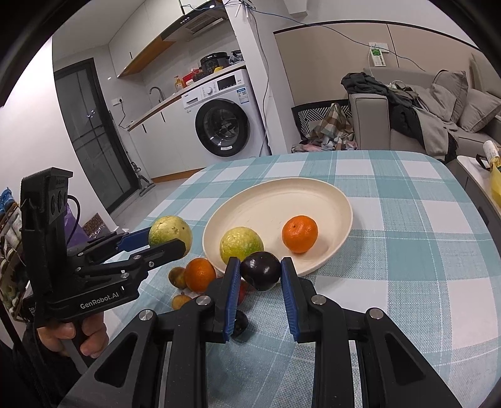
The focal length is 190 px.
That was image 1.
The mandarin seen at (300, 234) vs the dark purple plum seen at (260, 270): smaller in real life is the dark purple plum.
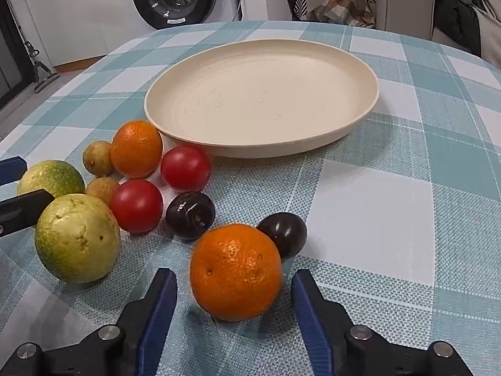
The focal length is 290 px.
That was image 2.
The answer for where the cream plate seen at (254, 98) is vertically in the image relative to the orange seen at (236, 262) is up.
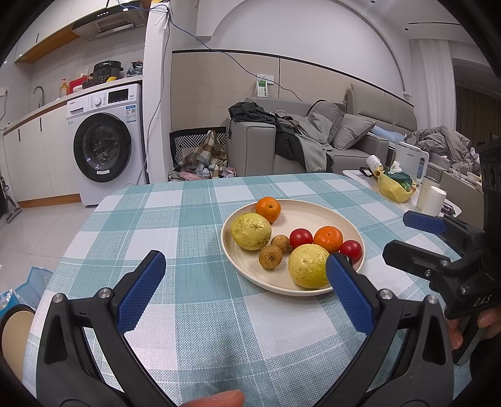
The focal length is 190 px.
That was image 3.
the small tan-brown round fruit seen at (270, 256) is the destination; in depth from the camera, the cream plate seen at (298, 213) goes closer
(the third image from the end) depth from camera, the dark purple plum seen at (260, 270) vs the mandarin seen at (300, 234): closer
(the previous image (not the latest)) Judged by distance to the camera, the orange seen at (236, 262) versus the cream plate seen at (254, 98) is closer.
